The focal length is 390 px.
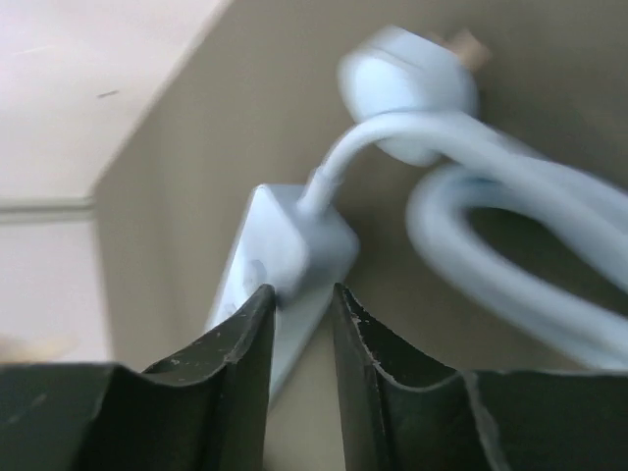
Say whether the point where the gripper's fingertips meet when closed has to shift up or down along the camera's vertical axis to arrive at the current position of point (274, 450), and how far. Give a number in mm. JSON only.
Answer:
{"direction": "down", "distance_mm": 108}

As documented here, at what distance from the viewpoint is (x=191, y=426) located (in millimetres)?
51

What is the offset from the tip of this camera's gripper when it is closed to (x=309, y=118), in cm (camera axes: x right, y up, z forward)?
(0.2, 7.8, 3.4)

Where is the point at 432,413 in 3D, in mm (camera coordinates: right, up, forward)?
(12, -18, 40)

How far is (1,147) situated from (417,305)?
429mm

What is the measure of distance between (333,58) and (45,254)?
568 millimetres

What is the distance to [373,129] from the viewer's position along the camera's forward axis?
121 millimetres

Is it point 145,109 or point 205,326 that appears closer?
point 205,326

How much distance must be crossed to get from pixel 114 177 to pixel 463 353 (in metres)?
0.44

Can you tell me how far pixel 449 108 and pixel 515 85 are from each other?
22mm

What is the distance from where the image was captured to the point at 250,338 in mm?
91

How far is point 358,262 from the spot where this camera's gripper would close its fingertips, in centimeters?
3.1

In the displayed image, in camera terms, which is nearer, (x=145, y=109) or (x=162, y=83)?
(x=162, y=83)

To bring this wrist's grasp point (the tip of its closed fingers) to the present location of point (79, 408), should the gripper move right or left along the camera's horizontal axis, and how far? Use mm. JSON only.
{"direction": "left", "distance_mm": 16}

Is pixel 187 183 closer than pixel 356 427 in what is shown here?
No

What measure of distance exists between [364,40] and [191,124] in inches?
6.56

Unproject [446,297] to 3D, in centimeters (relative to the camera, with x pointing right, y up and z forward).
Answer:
(4.7, -2.1, 13.6)

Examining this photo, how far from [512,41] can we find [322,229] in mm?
83

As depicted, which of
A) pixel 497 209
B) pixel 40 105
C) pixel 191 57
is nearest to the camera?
pixel 497 209

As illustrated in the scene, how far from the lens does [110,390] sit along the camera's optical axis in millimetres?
33

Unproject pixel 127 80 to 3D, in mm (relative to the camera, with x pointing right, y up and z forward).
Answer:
(-148, 125, 301)

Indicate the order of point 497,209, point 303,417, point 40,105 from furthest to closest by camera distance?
point 40,105
point 303,417
point 497,209

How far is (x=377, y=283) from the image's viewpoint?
0.524 ft

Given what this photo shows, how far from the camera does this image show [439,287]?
138mm

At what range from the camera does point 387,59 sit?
0.384ft

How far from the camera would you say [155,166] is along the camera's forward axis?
1.122 ft

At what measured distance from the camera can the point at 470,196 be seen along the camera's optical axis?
11.4 cm
